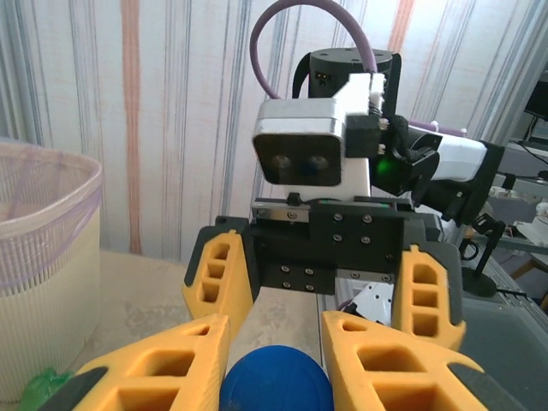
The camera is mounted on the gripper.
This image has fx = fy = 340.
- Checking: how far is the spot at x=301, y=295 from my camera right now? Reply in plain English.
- 0.767 m from the camera.
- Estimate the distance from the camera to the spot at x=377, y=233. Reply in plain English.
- Its depth is about 0.186 m.
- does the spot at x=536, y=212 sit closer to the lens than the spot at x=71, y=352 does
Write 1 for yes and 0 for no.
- 0
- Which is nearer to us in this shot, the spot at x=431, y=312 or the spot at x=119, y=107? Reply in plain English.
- That would be the spot at x=431, y=312.
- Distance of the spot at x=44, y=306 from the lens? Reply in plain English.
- Roughly 0.428 m.
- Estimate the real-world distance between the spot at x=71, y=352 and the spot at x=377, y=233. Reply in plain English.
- 0.542 m or so.
